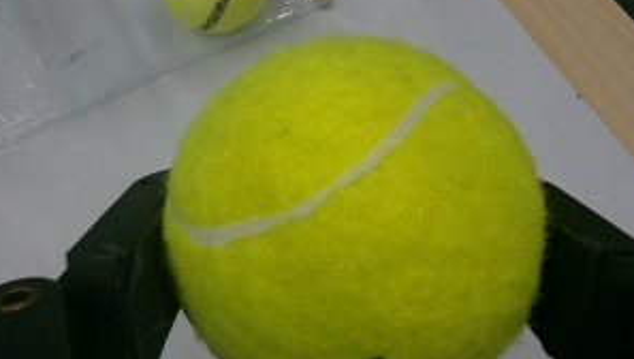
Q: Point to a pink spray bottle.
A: This image doesn't seem to have a pink spray bottle in it.
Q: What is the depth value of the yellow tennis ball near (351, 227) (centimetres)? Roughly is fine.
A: Measured from the camera, the yellow tennis ball near (351, 227) is 6 cm away.
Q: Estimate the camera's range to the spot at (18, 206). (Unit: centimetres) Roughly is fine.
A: Looking through the camera, the spot at (18, 206) is about 24 cm away.
